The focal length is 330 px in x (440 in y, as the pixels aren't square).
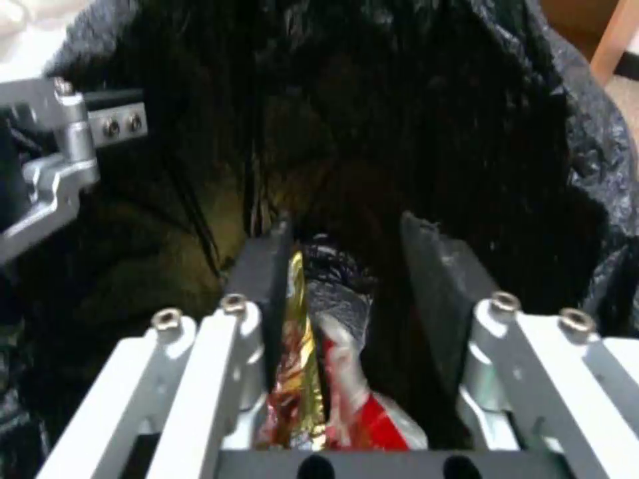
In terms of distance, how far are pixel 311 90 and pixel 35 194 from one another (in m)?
0.143

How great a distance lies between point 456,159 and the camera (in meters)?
0.185

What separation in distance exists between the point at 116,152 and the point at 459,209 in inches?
7.15

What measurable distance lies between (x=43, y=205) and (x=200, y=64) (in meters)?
0.094

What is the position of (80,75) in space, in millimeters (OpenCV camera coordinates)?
(-98, -50, 131)

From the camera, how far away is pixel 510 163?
161 mm

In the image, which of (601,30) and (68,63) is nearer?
(68,63)

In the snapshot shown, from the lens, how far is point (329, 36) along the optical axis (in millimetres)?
184

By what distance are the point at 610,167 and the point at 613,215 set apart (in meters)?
0.015

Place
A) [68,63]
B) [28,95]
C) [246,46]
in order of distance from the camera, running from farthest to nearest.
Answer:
[246,46] > [68,63] > [28,95]

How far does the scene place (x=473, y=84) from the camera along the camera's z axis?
6.46 inches

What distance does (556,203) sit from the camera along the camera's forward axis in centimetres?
14.5

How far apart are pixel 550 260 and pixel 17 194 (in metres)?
0.214

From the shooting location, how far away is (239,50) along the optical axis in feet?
0.610

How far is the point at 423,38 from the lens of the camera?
174mm

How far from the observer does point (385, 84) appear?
7.62 inches

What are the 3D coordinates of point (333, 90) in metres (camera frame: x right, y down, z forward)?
(0.009, -0.070, 0.203)

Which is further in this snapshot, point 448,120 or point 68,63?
point 448,120

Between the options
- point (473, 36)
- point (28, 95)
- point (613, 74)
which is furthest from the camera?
point (613, 74)

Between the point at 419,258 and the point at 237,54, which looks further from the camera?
the point at 237,54

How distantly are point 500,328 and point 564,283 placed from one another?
100mm

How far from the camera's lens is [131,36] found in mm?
143

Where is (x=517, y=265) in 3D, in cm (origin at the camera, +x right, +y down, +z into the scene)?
(10.3, 1.0, 16.9)
